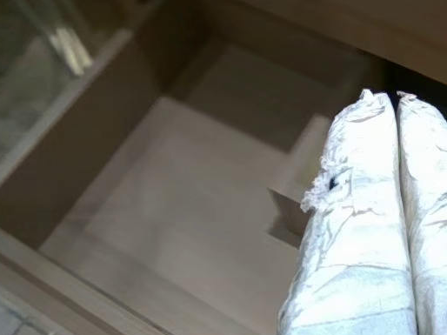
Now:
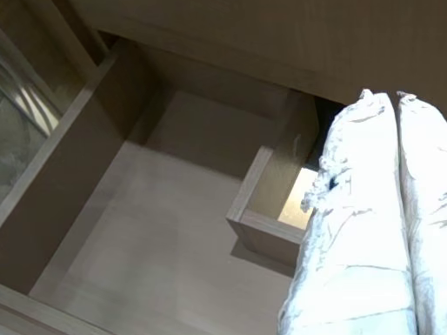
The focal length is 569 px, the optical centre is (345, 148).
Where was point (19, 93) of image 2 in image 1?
[55, 31]
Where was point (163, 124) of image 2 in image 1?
[207, 80]
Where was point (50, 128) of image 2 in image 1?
[81, 69]
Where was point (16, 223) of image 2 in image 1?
[31, 167]
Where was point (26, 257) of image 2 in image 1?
[40, 208]
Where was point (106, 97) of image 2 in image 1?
[148, 42]
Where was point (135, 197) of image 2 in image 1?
[167, 157]
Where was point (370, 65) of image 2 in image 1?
out of view
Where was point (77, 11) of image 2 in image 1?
out of view
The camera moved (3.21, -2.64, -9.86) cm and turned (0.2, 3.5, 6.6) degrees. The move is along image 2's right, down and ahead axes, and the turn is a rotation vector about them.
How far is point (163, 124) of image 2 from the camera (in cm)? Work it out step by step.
Same point in image 1: (207, 80)
Lens distortion: small
With the camera's turn undone = (207, 80) rotated by (-0.2, -3.5, -6.6) degrees = (163, 99)
Parallax in y = 99 - 124 = -25 px
Pixels from centre = 99 - 148 = -49 px
Depth = (focal length × move down - pixels from centre × move ahead) / parallax = (569 × (-2.64) - (-49) × (-9.86)) / (-25) = (-1502.16 - 483.14) / (-25) = -1985.3 / (-25) = 79.4 cm
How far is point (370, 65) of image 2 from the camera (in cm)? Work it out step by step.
Same point in image 1: out of view, so can't triangulate
Depth ≈ 52.4 cm
